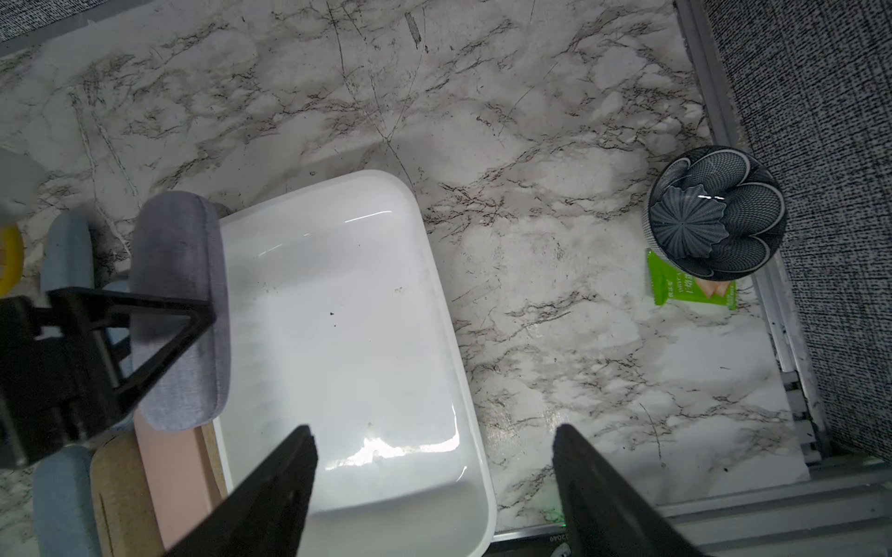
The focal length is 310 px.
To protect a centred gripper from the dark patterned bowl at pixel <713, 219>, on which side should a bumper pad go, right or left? right
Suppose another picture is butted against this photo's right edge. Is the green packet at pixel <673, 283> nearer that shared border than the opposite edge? yes
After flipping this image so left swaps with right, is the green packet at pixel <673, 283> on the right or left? left
